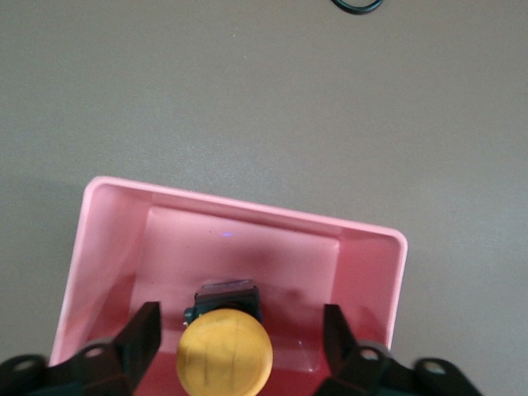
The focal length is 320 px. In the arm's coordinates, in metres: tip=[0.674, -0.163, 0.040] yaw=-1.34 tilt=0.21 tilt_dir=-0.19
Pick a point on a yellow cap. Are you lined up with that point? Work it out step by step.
Yellow cap: pixel (224, 356)
Going straight down, the gripper lands at: (245, 315)
Error right in the picture ≈ -0.009 m
Error up in the picture ≈ -0.005 m
Picture right, in the arm's axes = (cos(yaw), sin(yaw)) = (cos(-1.34), sin(-1.34)) = (0.229, -0.973)
Picture up, in the arm's axes = (-sin(yaw), cos(yaw)) = (0.973, 0.229)
Move = error right × picture right + error up × picture up = -0.009 × (0.229, -0.973) + (-0.005) × (0.973, 0.229) = (-0.007, 0.008) m
Goal = tip + move = (0.674, -0.163) + (-0.007, 0.008) = (0.667, -0.155) m
Distance to move = √((-0.007)² + 0.008²) = 0.011 m
Lined up (within 0.02 m)? 0.011 < 0.02, so yes
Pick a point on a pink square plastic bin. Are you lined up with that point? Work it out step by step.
Pink square plastic bin: pixel (153, 242)
Going straight down, the gripper lands at: (245, 315)
Error right in the picture ≈ -0.056 m
Error up in the picture ≈ 0.036 m
Picture right, in the arm's axes = (cos(yaw), sin(yaw)) = (cos(-1.34), sin(-1.34)) = (0.229, -0.973)
Picture up, in the arm's axes = (-sin(yaw), cos(yaw)) = (0.973, 0.229)
Move = error right × picture right + error up × picture up = -0.056 × (0.229, -0.973) + 0.036 × (0.973, 0.229) = (0.022, 0.063) m
Goal = tip + move = (0.674, -0.163) + (0.022, 0.063) = (0.696, -0.100) m
Distance to move = √(0.022² + 0.063²) = 0.067 m
Lined up (within 0.02 m)? 0.067 ≥ 0.02, so no
